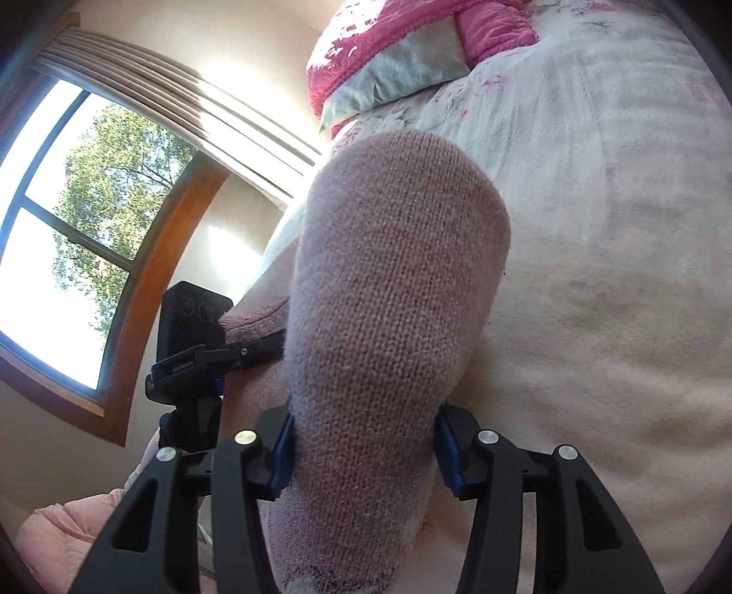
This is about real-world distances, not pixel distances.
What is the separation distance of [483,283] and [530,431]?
113 mm

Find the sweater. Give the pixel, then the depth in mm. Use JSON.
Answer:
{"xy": [389, 292], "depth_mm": 92}

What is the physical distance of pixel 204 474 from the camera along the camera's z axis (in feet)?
0.205

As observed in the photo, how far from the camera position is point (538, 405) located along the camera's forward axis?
0.150 m

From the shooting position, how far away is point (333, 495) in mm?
83

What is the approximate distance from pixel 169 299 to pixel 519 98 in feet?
1.540

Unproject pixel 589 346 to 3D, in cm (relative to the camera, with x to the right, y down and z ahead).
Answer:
(14.5, 2.3, 13.8)

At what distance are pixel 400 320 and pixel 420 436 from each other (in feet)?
0.139

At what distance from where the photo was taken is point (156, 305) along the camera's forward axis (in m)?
0.997

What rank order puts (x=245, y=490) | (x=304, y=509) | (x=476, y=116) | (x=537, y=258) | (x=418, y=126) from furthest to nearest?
(x=418, y=126), (x=476, y=116), (x=537, y=258), (x=304, y=509), (x=245, y=490)

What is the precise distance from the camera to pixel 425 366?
0.297 ft

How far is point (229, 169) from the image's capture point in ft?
3.189

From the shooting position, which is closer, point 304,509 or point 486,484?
point 486,484

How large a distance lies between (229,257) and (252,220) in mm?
198

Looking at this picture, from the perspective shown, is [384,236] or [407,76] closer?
[384,236]

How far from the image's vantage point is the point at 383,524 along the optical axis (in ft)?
0.275

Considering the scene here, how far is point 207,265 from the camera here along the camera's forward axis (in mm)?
1089

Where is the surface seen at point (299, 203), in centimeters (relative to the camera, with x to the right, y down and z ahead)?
(-14.6, -23.8, 57.9)
